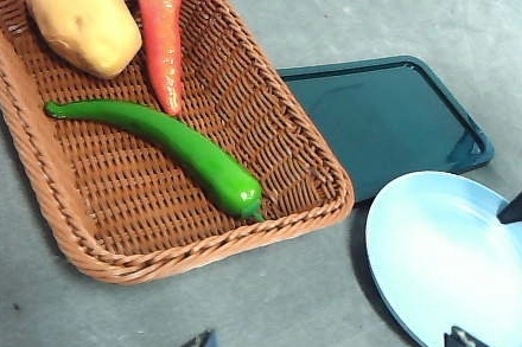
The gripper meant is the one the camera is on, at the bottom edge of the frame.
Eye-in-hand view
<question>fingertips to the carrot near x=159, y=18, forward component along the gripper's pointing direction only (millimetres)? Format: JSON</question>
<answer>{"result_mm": 338}</answer>
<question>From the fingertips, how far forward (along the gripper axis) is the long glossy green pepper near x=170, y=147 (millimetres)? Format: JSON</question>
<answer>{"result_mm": 266}</answer>
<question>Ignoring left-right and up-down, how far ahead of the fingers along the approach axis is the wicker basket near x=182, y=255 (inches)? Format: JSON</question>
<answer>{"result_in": 6.5}</answer>
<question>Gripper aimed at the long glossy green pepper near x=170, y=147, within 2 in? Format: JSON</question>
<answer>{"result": false}</answer>
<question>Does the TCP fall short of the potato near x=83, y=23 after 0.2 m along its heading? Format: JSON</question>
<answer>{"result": true}</answer>
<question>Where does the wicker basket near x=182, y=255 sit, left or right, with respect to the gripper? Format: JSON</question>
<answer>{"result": "left"}</answer>
